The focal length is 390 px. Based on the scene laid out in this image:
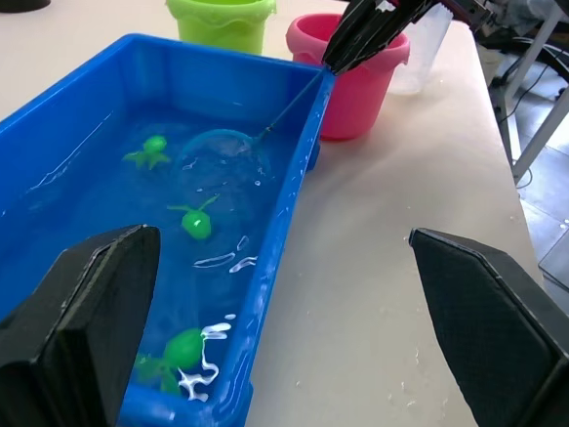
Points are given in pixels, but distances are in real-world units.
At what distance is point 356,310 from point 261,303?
11.0 cm

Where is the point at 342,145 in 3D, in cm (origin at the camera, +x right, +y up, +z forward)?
(5.8, 7.0, 39.7)

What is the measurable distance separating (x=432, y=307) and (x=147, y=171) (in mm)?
256

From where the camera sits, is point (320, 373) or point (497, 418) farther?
point (320, 373)

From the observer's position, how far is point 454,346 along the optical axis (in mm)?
82

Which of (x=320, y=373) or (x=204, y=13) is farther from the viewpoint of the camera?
(x=204, y=13)

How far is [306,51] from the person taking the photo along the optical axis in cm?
34.8

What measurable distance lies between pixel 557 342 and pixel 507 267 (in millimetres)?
17

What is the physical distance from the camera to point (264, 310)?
0.541 ft

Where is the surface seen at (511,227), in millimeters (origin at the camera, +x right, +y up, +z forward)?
(200, -12, 342)

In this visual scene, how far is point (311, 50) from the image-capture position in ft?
1.126

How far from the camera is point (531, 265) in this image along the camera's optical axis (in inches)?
12.09

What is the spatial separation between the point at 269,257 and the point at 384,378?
0.108m

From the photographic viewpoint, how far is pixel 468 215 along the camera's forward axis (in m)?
0.346

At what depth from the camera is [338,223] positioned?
0.311m

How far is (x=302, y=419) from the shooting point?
0.662ft

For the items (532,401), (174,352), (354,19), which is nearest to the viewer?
(532,401)

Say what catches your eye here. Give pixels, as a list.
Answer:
- clear cup (421, 51)
- pink bucket (359, 79)
